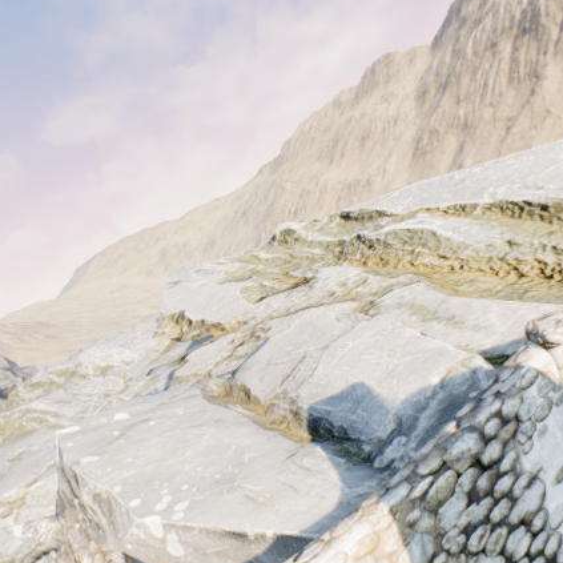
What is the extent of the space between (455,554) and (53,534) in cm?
566

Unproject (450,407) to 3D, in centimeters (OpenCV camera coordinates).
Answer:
(221, 166, 563)

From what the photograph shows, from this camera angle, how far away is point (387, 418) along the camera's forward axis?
591cm

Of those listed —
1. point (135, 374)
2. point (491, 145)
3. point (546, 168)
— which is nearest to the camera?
point (546, 168)

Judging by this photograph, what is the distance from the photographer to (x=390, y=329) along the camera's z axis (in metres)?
6.88

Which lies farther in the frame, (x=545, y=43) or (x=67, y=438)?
(x=545, y=43)

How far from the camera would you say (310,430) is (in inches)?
256

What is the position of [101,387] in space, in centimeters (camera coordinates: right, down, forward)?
(-538, 318, 1269)

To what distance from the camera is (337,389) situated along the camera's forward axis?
6662mm

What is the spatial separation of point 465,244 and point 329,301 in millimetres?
3622

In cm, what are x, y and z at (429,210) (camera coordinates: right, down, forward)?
(409, -196, 1184)

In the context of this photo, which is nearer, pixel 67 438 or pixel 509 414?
pixel 509 414

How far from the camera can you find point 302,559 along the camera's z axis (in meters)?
3.86

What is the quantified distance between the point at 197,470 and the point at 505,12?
67058mm

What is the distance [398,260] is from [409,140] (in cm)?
6043

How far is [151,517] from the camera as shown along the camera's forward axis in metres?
5.36

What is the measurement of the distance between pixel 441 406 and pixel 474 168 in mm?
9227

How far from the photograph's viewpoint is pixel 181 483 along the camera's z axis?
5809 mm

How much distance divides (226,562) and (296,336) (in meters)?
3.86

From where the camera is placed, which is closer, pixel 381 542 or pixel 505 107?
pixel 381 542

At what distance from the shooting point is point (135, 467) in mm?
6176

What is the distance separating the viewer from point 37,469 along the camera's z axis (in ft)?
31.7

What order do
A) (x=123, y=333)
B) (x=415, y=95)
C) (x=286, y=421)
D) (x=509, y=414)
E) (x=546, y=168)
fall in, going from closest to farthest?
(x=509, y=414)
(x=286, y=421)
(x=546, y=168)
(x=123, y=333)
(x=415, y=95)
